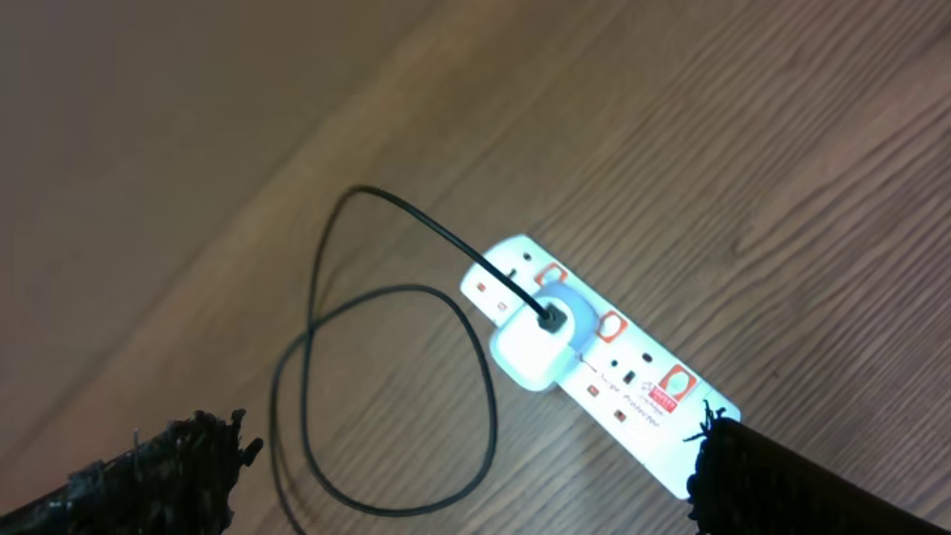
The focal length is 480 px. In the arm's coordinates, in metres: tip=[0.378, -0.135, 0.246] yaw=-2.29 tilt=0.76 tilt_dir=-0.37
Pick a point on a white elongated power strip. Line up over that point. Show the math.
White elongated power strip: at (629, 381)
Where the gripper would land: (586, 414)
Gap right in the picture: about 0.030 m
Gap up in the picture: about 0.021 m
Picture right, in the arm's axes = (cos(yaw), sin(yaw)) = (cos(-2.29), sin(-2.29)) = (-0.659, -0.752)
Picture up, in the arm's axes = (-sin(yaw), cos(yaw)) = (0.752, -0.659)
Move = gap right * picture right + gap up * picture up = 0.030 * (-0.659, -0.752) + 0.021 * (0.752, -0.659) = (-0.004, -0.036) m
Target = tip + move = (0.378, -0.135) + (-0.004, -0.036) = (0.374, -0.171) m
Distance to move = sqrt((-0.004)^2 + (-0.036)^2) = 0.036 m
Lined up before the move (within 0.02 m)? 0.036 >= 0.02, so no
